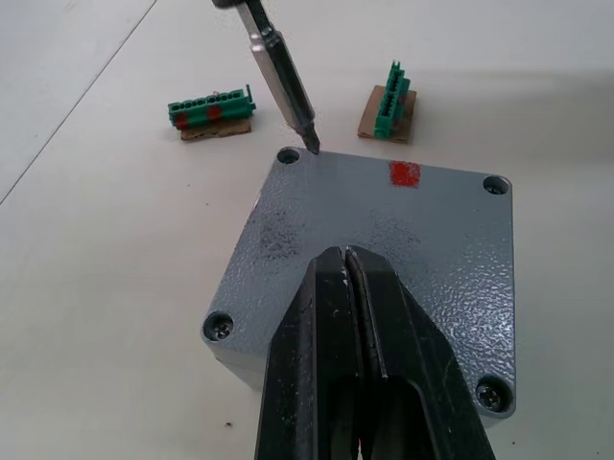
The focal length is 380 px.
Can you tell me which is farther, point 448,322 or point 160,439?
point 160,439

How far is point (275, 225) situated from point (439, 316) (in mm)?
47

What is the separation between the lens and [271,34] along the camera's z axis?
3.51 inches

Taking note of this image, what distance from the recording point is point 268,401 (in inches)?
2.12

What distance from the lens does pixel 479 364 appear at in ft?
0.26

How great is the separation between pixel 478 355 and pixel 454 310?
0.034 feet

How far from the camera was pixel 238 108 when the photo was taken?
0.635 ft

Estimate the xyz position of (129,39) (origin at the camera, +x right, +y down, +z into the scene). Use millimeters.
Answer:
(-119, -129, 253)

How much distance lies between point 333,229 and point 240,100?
0.393 feet

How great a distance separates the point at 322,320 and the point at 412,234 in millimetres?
42

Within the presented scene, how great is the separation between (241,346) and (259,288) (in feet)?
0.05

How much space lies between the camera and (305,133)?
112 millimetres

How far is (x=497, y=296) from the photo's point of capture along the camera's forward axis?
0.09m

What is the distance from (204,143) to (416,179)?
0.406ft

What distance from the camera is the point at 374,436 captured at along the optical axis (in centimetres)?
6.3

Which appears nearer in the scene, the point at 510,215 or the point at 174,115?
the point at 510,215

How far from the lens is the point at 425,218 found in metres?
0.10

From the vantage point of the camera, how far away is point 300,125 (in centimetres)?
11.0

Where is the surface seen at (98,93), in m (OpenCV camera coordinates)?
(-0.124, -0.081, 0.224)

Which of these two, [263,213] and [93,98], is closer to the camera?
[263,213]

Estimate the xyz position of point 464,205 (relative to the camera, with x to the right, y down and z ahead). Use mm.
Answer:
(43, -6, 103)

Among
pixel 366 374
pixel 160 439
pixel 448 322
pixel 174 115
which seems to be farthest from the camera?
pixel 174 115

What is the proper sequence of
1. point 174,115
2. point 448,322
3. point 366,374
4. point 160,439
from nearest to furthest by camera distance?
point 366,374 < point 448,322 < point 160,439 < point 174,115
